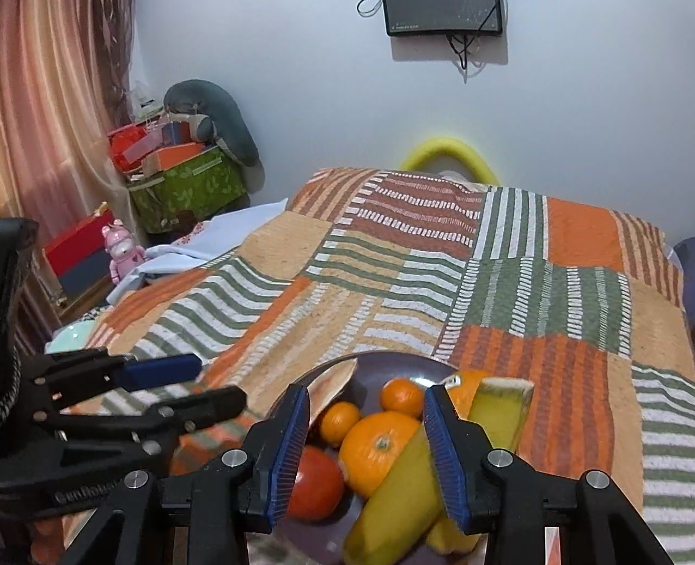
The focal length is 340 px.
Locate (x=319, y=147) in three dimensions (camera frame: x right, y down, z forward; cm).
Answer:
(-12.6, -59.2, 139.8)

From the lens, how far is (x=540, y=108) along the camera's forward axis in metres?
0.92

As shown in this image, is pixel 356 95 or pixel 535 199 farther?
pixel 356 95

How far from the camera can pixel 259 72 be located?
127.6 cm

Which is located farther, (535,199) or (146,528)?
(535,199)

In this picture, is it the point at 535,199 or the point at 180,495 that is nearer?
the point at 180,495

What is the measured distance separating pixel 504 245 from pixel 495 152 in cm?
86.4

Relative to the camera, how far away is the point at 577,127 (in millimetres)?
886

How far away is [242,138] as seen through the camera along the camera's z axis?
1419mm

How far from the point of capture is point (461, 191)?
21.15 inches

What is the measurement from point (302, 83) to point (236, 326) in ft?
4.11

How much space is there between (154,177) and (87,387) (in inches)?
56.98

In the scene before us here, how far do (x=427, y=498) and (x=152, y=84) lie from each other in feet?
7.38

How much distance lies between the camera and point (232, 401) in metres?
0.15

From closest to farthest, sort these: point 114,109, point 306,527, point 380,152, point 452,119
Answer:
point 306,527
point 452,119
point 380,152
point 114,109

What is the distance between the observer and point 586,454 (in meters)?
0.19

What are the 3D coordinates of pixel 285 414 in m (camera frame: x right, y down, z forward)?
(-0.019, 0.040, 0.096)

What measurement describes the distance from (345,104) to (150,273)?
98.5cm

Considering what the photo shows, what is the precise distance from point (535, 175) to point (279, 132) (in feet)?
3.61

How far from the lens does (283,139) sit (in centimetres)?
144.3

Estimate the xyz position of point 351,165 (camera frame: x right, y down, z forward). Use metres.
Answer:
(0.011, -0.503, 1.389)

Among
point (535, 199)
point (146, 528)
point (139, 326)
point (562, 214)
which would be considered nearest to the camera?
point (146, 528)

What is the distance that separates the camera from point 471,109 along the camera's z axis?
1.04 metres
